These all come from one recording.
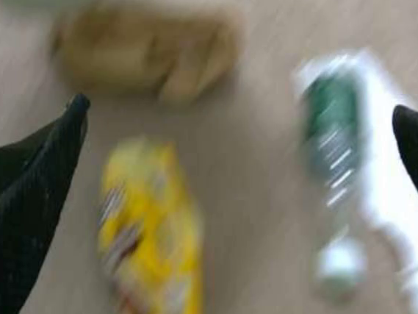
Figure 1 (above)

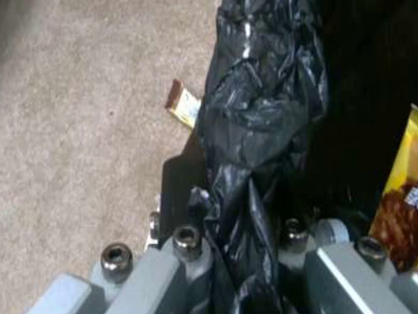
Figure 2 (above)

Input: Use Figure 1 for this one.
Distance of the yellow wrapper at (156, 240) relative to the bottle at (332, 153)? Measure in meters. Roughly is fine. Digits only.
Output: 0.18
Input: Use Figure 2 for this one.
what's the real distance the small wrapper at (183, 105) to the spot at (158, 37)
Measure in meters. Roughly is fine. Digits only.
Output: 0.16
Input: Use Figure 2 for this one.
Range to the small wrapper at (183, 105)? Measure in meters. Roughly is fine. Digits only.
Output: 0.54
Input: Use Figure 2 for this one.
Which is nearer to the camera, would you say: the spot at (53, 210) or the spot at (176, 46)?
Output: spot at (53, 210)
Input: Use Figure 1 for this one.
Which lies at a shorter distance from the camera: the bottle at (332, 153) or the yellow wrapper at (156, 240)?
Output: yellow wrapper
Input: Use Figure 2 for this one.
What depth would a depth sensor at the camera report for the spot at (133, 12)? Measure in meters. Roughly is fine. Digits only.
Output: 0.68
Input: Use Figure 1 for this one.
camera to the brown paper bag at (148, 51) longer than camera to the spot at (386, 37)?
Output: No
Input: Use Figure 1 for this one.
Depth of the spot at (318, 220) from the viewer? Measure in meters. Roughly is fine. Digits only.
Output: 0.32
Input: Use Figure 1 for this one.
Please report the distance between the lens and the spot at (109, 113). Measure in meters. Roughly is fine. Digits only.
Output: 0.35
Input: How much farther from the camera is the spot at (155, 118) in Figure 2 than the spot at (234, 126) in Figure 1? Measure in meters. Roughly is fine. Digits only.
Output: 0.19
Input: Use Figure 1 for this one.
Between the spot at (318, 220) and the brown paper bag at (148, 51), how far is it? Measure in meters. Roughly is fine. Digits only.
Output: 0.20
